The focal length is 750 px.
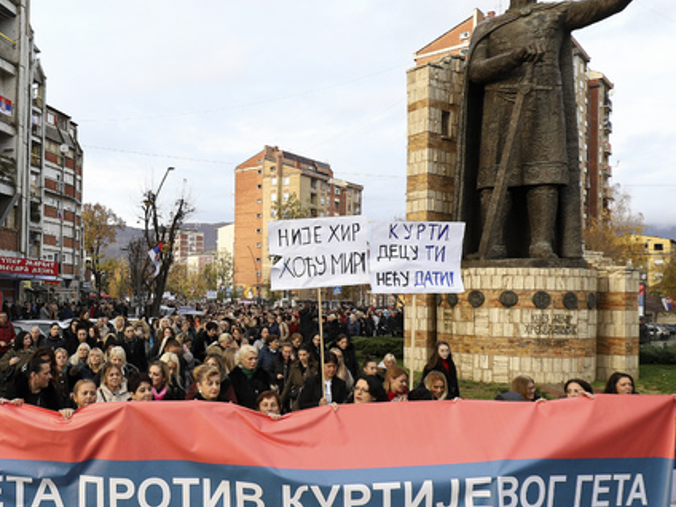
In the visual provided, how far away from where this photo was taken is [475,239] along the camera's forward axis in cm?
1653

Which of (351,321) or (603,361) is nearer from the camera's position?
(603,361)

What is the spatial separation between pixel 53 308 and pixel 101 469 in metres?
29.4

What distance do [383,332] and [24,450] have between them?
1021 inches

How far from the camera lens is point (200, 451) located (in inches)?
187

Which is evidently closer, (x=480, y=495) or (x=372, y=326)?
(x=480, y=495)

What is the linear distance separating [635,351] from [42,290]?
4595cm

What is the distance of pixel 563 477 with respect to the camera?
4.94 m

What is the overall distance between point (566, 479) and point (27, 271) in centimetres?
3429

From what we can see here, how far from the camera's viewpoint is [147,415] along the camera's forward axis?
481cm

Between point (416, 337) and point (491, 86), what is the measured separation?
546 centimetres

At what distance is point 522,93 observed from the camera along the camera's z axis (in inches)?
588

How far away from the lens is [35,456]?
15.6ft

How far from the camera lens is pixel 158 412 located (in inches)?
190

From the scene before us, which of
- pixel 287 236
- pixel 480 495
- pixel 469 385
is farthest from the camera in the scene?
pixel 469 385

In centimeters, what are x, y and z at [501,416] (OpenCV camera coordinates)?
(103, 104, 494)

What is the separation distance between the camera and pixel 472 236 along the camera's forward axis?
650 inches

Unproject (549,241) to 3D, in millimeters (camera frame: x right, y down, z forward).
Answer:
(4053, -240, 15062)

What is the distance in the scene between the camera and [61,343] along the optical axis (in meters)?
13.7

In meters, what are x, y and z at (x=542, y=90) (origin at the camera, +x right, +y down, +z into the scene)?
(3.93, -3.17, 14.96)

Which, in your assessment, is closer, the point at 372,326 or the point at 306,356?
the point at 306,356

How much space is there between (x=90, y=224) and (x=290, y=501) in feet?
246

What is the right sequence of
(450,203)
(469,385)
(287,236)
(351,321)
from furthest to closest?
(351,321)
(450,203)
(469,385)
(287,236)
